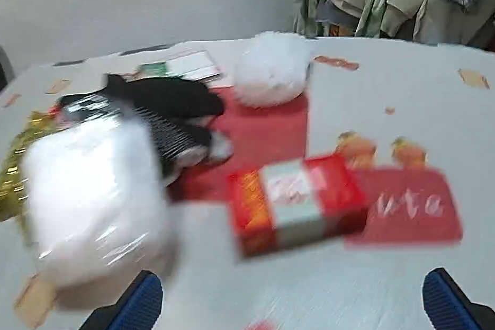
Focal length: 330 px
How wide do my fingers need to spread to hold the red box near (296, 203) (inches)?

2.4

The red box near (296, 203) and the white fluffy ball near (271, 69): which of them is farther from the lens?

white fluffy ball

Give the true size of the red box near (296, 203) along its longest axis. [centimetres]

8.8

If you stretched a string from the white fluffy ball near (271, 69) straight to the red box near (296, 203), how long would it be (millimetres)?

161

